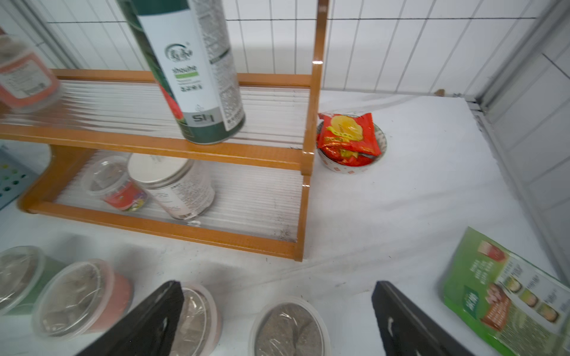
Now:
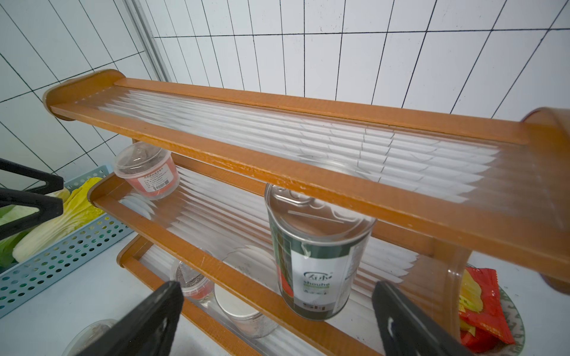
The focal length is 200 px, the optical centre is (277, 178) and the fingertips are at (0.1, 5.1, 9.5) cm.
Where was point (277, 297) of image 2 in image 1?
[181, 139]
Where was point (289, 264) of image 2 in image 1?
[158, 65]
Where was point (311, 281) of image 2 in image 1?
[177, 65]
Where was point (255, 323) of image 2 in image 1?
[183, 193]
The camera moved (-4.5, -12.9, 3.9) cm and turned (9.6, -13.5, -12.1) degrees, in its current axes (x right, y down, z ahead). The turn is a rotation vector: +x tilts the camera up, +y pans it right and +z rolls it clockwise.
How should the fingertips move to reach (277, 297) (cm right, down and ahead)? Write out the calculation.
Match in image 1: (181, 139)
Lens distortion: small, but non-square pixels can throw off triangulation
Depth ≈ 20.5 cm
Right of the camera ≈ 0.0 cm
Down from the camera ≈ 11.4 cm
Offset = (right, down, depth) − fingertips = (0.0, 11.4, 20.5) − (0.1, 5.1, 9.5) = (-0.1, 6.3, 11.0) cm
Between the fingers? no
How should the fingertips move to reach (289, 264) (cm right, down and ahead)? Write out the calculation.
Match in image 1: (158, 65)
Lens distortion: small
With the camera's turn undone = (158, 65) rotated by (-9.6, 13.5, 12.1) degrees = (239, 99)
Parallax in y = 99 − 264 = -165 px
Pixels from centre = 99 − 178 = -79 px
Depth = (focal length × move down − pixels from centre × move ahead) ÷ parallax = (200 × (-12.9) − (-79) × 3.9) ÷ (-165) = (-2580 − (-308.1)) ÷ (-165) = -2271.9 ÷ (-165) = 13.8 cm
Right of the camera ≈ 0.8 cm
Down from the camera ≈ 5.6 cm
Offset = (right, down, depth) − fingertips = (0.8, 5.6, 13.8) − (0.1, 5.1, 9.5) = (0.7, 0.5, 4.3) cm
Between the fingers? no
